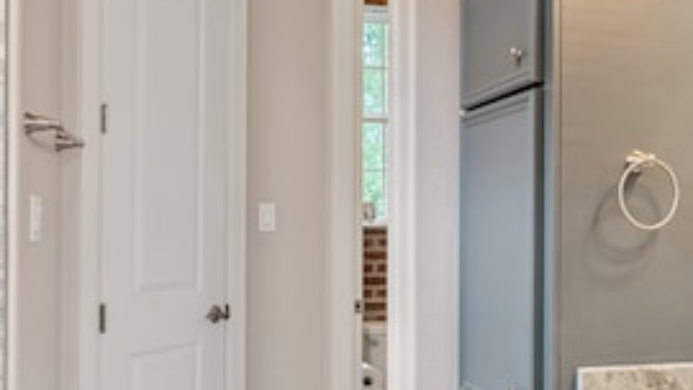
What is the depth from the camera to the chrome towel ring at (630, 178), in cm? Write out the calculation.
Edge pixels: (648, 151), (648, 232)
Actual size across the view ≈ 17.1 cm
Size in pixels = 232 - 151 = 81 px
Focal length ≈ 760 px
Distance from the camera = focal length × actual size / size in pixels = 760 × 17.1 / 81 = 160.4 cm
